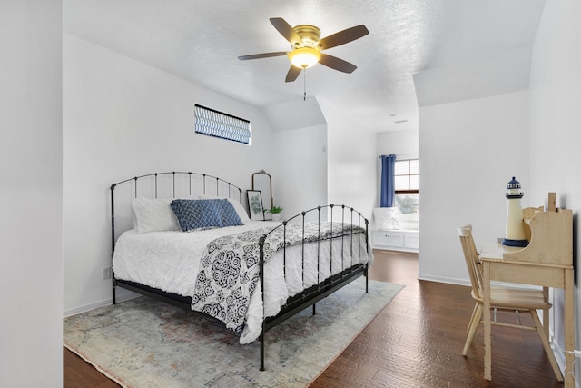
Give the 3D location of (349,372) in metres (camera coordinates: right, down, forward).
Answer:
(0.38, 1.16, 1.98)

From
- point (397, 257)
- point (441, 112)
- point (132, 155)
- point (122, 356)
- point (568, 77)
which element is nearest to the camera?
point (568, 77)

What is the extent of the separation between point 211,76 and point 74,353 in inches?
128

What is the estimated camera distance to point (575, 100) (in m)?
1.68

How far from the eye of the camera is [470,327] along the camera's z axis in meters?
2.23

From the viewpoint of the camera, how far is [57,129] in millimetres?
1350

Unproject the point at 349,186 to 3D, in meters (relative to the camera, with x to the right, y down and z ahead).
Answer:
(1.17, -0.14, 5.99)

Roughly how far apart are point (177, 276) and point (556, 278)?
8.36 ft

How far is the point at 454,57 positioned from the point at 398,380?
10.9ft

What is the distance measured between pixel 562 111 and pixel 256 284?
228cm

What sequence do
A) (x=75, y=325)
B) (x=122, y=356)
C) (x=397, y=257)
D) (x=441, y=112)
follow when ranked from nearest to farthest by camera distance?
(x=122, y=356) → (x=75, y=325) → (x=441, y=112) → (x=397, y=257)

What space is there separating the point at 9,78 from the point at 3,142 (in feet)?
0.85

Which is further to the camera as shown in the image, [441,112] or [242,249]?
[441,112]

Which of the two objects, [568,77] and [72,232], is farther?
[72,232]

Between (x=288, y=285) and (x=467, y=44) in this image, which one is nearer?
(x=288, y=285)

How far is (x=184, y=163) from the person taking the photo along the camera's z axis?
408cm

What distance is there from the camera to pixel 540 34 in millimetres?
2730

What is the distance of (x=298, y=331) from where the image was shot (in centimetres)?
257

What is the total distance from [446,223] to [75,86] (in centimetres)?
464

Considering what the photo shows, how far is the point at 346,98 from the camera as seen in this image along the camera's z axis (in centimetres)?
486

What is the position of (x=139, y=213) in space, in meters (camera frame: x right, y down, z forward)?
(-1.59, 0.21, 3.19)

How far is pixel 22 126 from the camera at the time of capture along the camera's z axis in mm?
1247

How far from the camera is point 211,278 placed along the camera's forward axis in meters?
2.20
